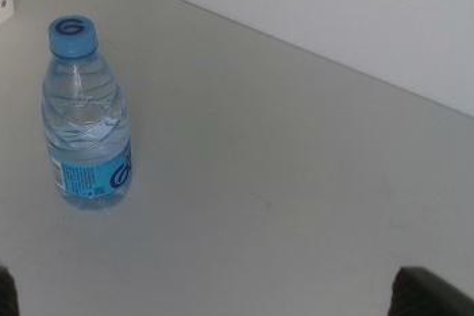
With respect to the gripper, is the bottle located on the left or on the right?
left
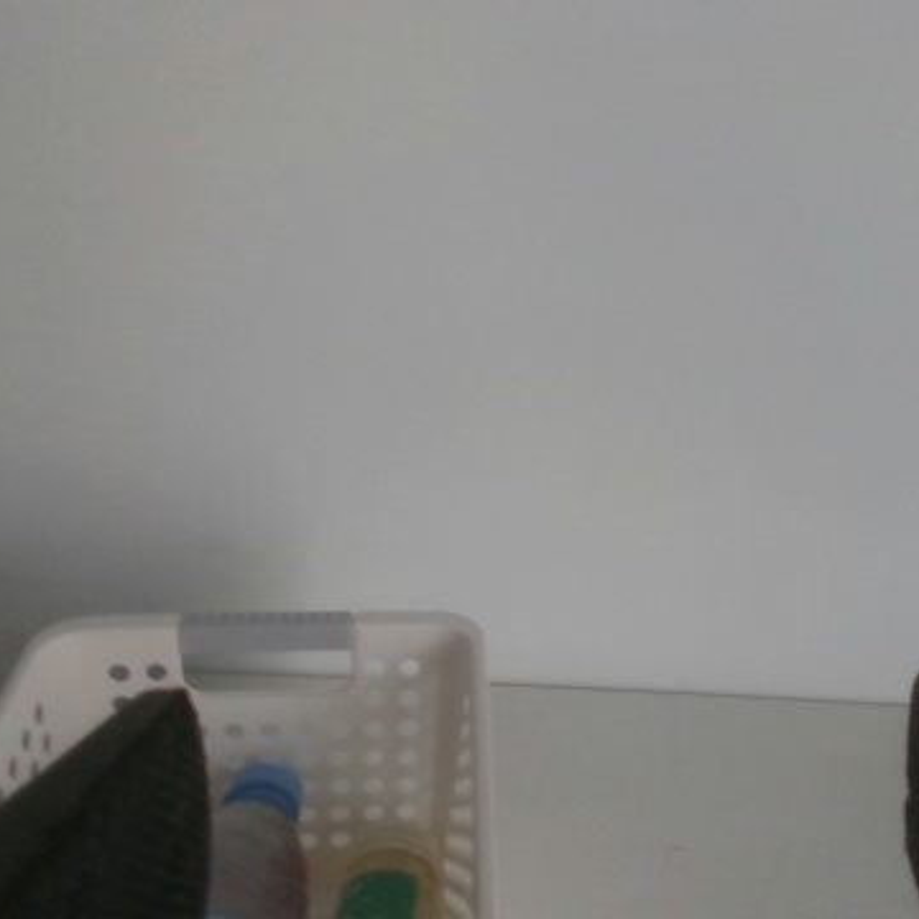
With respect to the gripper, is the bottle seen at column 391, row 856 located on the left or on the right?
left
